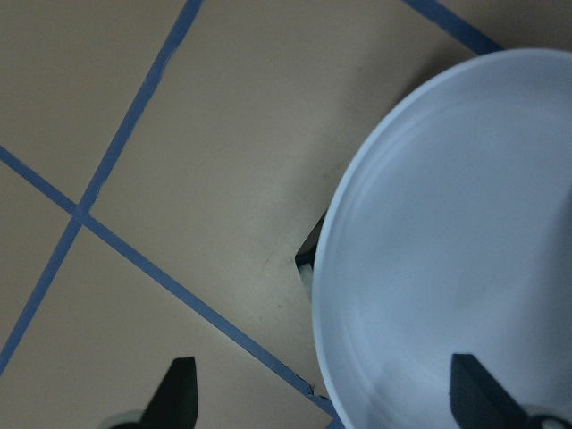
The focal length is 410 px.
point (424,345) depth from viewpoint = 0.226 m
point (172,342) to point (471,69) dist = 0.257 m
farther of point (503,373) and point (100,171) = point (100,171)
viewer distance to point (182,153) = 0.270 m
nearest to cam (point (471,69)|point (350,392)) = point (471,69)
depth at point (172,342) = 0.300 m
